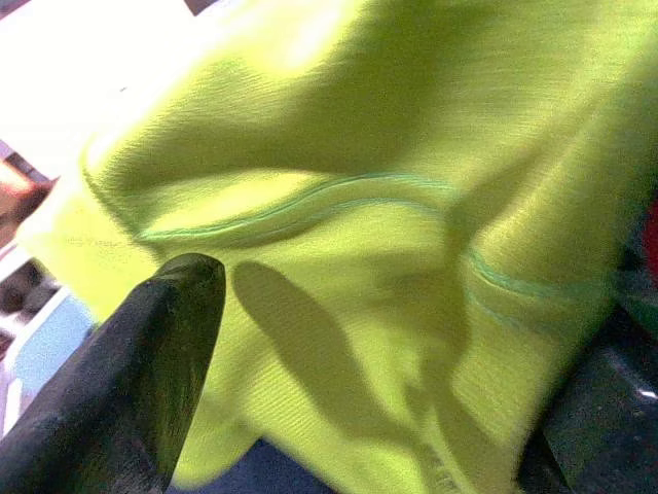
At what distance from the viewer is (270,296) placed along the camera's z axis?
0.368 ft

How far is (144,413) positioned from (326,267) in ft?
0.180

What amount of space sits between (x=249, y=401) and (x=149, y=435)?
6.3 cm

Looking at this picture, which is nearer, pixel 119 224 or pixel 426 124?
pixel 426 124

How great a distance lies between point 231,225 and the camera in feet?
0.324

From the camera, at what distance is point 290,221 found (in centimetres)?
9.6

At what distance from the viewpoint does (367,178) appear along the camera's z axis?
0.087 meters

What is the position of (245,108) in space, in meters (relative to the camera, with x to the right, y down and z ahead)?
(-0.017, -0.027, 0.082)

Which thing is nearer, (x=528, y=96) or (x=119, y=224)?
(x=528, y=96)

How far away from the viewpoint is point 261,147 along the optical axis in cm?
8.8

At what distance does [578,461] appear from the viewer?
66mm

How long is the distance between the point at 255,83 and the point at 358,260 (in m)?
0.047

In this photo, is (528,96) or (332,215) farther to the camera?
(332,215)

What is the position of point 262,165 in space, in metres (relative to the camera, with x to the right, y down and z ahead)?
(-0.015, -0.018, 0.092)

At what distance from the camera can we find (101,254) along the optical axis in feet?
0.366

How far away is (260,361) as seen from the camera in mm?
118

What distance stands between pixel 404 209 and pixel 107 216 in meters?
0.074

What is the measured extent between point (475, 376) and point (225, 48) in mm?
83

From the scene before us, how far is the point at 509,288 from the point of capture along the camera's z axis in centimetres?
6.8

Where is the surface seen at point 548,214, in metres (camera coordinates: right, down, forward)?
(0.031, -0.004, 0.060)
